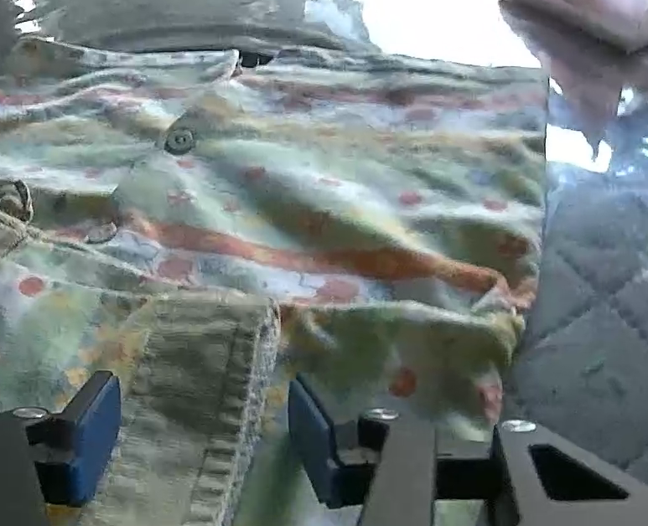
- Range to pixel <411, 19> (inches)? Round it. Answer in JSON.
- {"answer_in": 16}
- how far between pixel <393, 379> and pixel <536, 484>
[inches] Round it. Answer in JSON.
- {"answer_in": 4}
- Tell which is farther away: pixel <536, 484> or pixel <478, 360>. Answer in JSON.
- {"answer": "pixel <478, 360>"}
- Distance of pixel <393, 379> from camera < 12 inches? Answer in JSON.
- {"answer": true}
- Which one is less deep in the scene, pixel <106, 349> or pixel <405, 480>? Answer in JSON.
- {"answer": "pixel <405, 480>"}
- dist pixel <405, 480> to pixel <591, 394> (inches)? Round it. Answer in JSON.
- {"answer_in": 5}
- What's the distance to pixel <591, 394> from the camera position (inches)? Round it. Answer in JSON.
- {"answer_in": 7}
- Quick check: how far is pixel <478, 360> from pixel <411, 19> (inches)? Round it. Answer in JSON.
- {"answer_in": 12}
